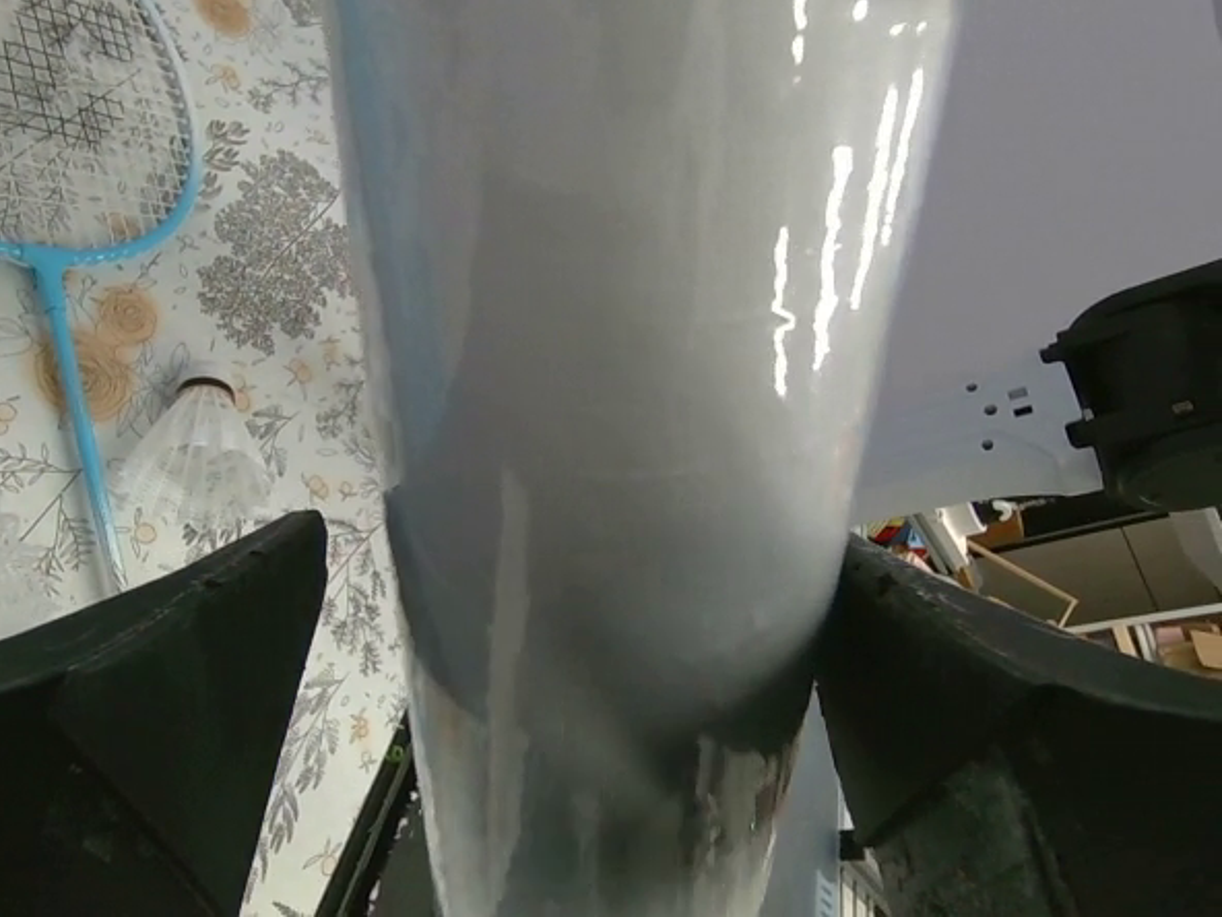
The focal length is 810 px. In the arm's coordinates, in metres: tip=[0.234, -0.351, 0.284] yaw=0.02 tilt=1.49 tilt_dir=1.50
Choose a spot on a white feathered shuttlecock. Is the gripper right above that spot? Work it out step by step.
White feathered shuttlecock: at (197, 471)
Where the gripper would land: (4, 737)
Error right in the image ≈ 0.037 m
Error up in the image ≈ 0.127 m
Image right, in the arm's axes = (cos(yaw), sin(yaw)) = (cos(0.02), sin(0.02)) = (1.000, 0.020)
Image up, in the arm's axes = (-sin(yaw), cos(yaw)) = (-0.020, 1.000)
Move = error right × image right + error up × image up = 0.037 × (1.000, 0.020) + 0.127 × (-0.020, 1.000) = (0.034, 0.128) m
Goal = tip + move = (0.234, -0.351) + (0.034, 0.128) = (0.268, -0.223) m
Distance to move = √(0.034² + 0.128²) = 0.132 m
Lined up (within 0.02 m)? 0.132 ≥ 0.02, so no
